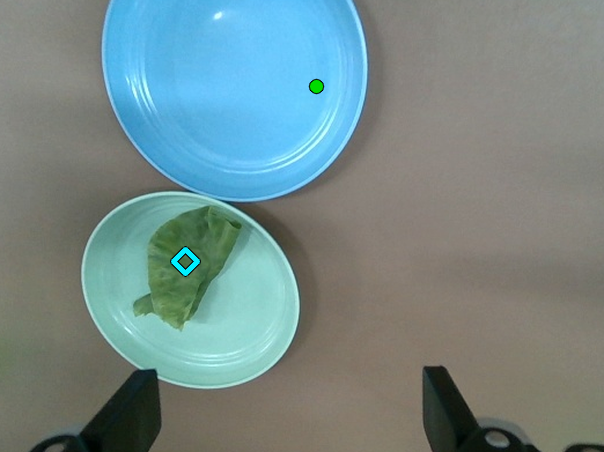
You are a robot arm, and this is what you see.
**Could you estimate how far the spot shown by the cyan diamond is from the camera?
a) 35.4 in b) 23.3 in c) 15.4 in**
c

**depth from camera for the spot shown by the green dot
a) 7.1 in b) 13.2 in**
b

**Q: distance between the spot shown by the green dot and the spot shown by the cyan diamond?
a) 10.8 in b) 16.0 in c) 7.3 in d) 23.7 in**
c

